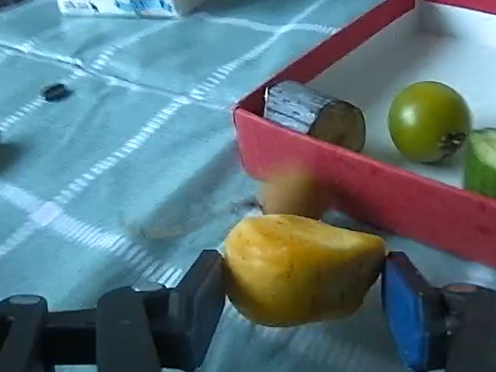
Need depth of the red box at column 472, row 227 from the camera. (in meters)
0.172 meters
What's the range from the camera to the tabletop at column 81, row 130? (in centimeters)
28.5 centimeters
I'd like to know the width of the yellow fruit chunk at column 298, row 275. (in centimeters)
3.5 centimeters
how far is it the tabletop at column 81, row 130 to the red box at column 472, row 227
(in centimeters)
20.8 centimeters
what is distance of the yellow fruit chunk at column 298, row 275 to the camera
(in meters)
0.121 meters
